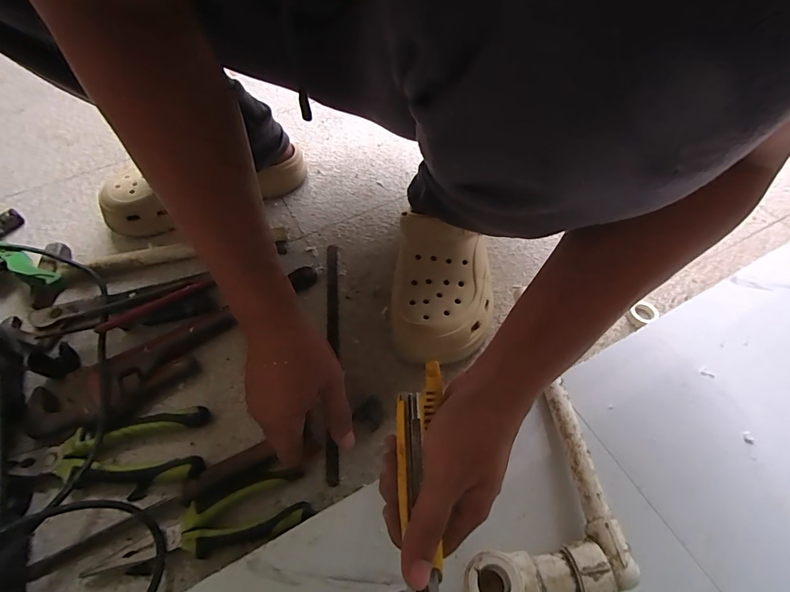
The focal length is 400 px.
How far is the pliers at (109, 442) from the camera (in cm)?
39.4
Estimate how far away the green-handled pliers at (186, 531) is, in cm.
36.4
